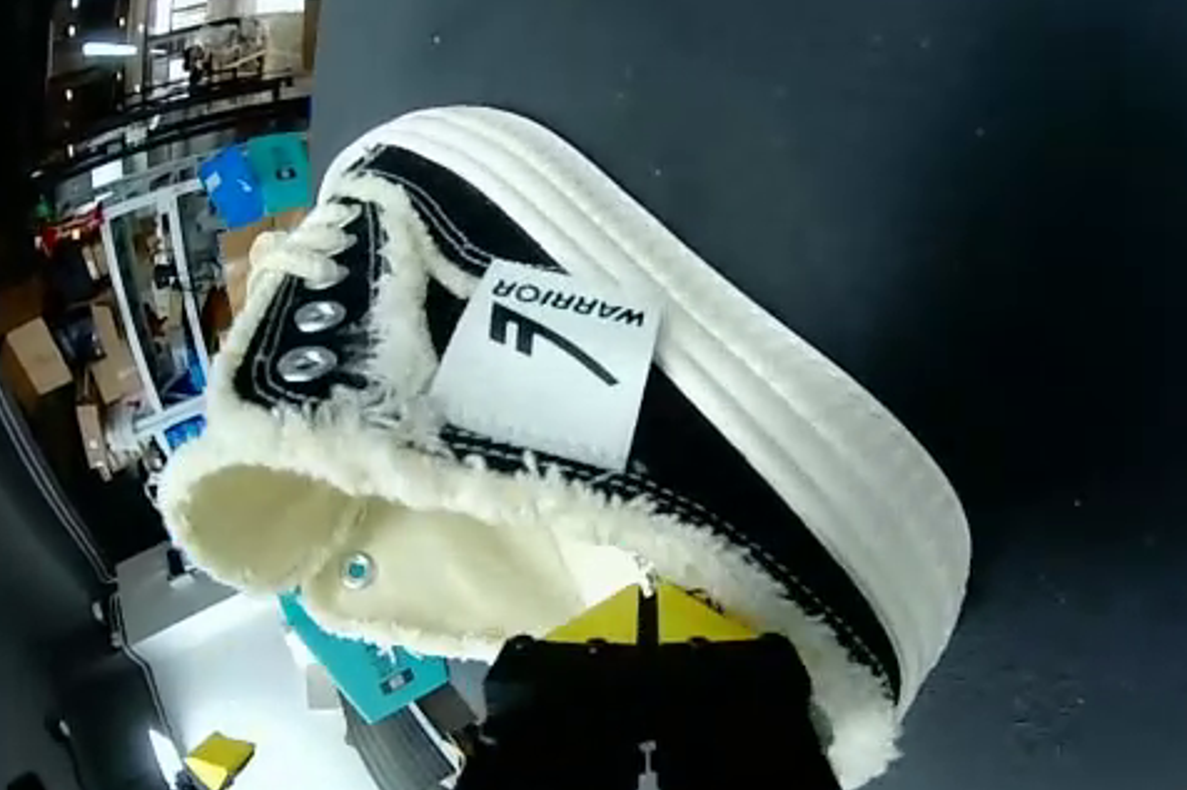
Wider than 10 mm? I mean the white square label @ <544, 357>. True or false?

true

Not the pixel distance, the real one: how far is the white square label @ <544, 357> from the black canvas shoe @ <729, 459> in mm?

approximately 35 mm

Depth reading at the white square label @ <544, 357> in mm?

approximately 88 mm

